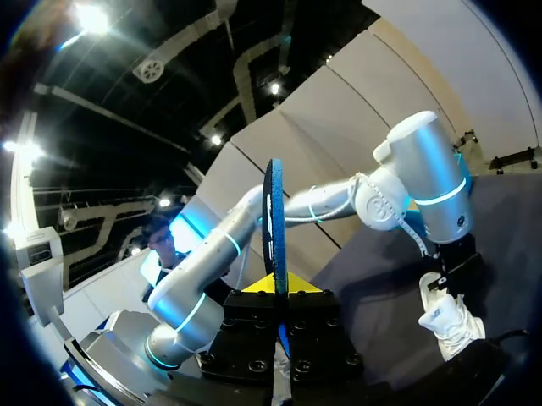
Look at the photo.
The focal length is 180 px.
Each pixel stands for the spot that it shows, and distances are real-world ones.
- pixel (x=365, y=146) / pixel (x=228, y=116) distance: 4.73 meters
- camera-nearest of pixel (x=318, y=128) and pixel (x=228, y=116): pixel (x=318, y=128)
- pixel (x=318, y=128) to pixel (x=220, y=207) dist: 1.41 meters
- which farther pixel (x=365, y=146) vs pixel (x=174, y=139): pixel (x=174, y=139)
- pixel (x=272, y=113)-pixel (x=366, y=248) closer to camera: pixel (x=366, y=248)
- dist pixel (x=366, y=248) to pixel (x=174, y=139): 5.55 meters
